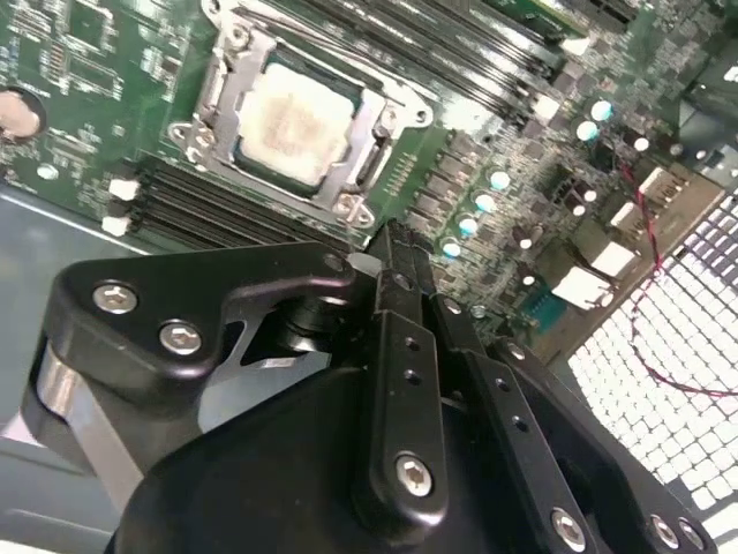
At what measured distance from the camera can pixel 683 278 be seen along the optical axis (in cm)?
19.3

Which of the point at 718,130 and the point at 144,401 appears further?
the point at 718,130

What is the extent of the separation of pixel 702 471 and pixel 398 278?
5.21 inches

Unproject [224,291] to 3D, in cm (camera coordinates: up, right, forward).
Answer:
(-0.3, -2.6, 8.3)

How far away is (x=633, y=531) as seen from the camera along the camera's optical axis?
0.08m

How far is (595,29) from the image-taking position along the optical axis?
182mm

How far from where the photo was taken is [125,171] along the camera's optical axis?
8.56 inches

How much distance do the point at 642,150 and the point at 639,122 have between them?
13 mm

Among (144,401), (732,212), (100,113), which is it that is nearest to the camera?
(144,401)

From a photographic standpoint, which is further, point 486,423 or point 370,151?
point 370,151

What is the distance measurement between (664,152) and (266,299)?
0.658 ft

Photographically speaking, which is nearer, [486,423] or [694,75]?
[486,423]

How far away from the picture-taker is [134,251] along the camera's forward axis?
23.1 centimetres

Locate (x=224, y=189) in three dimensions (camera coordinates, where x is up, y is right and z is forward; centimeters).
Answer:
(4.1, -6.9, 22.1)

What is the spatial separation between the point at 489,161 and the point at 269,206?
0.351 feet

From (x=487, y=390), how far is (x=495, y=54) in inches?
6.00

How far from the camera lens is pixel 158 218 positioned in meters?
0.22

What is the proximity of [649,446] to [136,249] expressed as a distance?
248 millimetres

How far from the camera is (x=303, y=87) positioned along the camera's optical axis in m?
0.19

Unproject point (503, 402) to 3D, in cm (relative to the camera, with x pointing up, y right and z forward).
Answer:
(-2.4, 2.6, 8.6)

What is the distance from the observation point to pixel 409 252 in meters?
0.14

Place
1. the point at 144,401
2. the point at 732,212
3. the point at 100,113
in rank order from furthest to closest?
the point at 100,113
the point at 732,212
the point at 144,401

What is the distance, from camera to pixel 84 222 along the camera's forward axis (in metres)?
0.23
